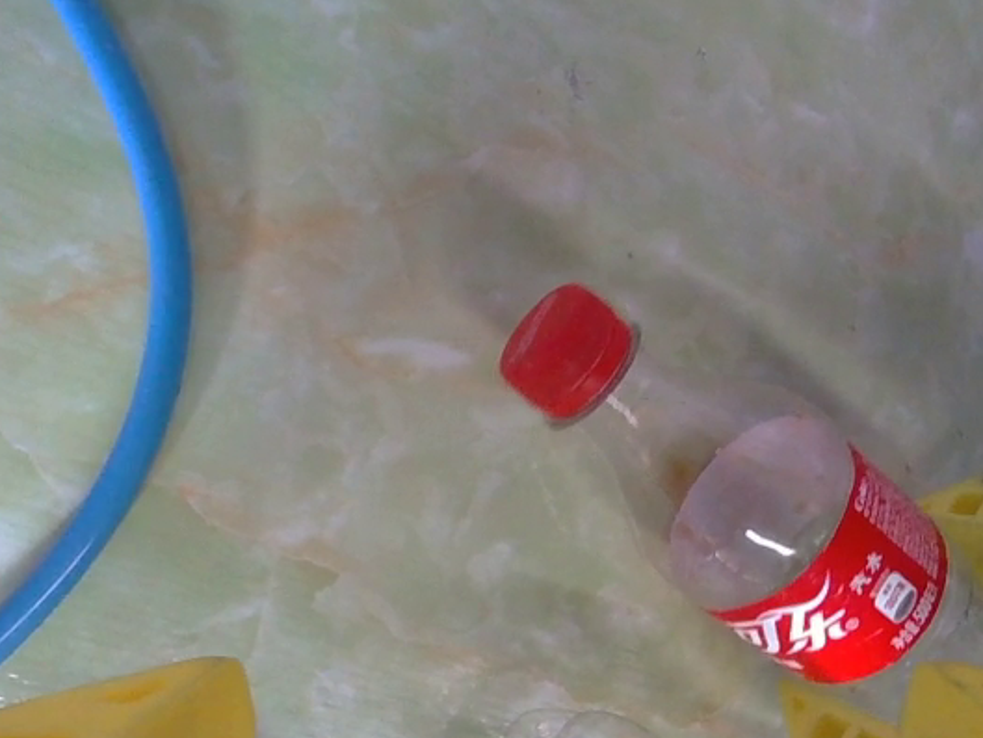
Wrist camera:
the red-labelled Coke bottle lateral offset (inches; count right as positive)	+2.0
fingertips to the red-labelled Coke bottle along approach axis (inches)	3.1
the cap distance from lens (inches)	6.3
finger alignment to the cap (inches; positive means right and up)	[-0.1, +0.3]
